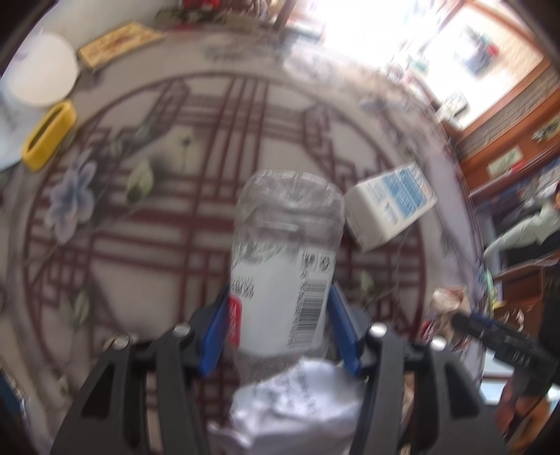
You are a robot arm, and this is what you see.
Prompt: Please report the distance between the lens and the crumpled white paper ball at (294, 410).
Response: ~5.9 centimeters

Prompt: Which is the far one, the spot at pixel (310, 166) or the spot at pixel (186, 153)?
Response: The spot at pixel (310, 166)

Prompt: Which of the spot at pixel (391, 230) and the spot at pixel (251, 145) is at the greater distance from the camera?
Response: The spot at pixel (251, 145)

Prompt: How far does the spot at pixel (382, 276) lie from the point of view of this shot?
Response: ~18.7 centimeters

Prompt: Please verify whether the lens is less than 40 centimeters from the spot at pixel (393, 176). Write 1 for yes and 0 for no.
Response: 1

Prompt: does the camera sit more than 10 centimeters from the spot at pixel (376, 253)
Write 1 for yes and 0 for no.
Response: 1

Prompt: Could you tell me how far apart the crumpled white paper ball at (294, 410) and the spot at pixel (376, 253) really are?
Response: ~16.6 centimeters

